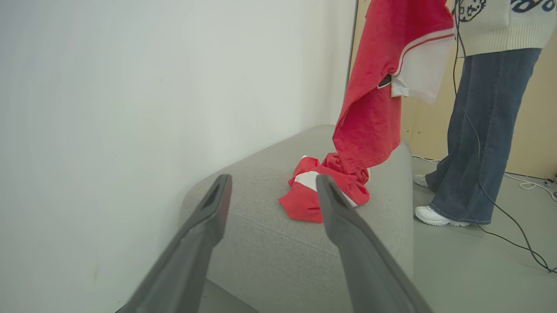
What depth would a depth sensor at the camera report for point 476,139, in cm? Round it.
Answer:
81
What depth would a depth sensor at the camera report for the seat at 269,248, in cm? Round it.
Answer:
41
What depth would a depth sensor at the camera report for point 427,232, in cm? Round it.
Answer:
89
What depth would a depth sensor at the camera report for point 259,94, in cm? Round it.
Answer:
80
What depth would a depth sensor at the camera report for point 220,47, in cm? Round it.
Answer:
60
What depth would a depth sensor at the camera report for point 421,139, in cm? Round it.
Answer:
167
